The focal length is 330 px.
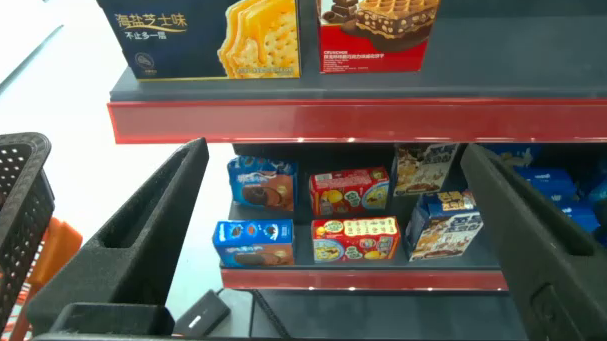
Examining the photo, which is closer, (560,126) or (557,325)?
(557,325)

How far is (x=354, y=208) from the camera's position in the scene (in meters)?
0.627

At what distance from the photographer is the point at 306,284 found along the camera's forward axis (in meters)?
0.587

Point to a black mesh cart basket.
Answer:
(13, 217)

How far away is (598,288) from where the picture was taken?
6.9 centimetres

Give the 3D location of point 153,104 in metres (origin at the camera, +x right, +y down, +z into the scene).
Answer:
(-0.123, -0.054, 0.274)

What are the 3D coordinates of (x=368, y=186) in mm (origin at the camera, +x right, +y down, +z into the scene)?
(116, 29, 588)

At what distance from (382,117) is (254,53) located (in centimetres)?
11.3

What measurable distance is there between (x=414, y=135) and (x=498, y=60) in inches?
4.02

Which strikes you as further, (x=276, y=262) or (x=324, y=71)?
(x=276, y=262)

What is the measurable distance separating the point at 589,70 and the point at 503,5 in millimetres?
120

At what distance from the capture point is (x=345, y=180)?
0.595 m

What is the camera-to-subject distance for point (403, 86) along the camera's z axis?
25.9cm

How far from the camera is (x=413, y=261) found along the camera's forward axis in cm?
56.0

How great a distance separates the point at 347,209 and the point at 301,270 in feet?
0.474

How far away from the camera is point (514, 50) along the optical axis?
0.296 meters

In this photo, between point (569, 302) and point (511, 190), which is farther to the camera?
point (511, 190)

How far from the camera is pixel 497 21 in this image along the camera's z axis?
1.083ft
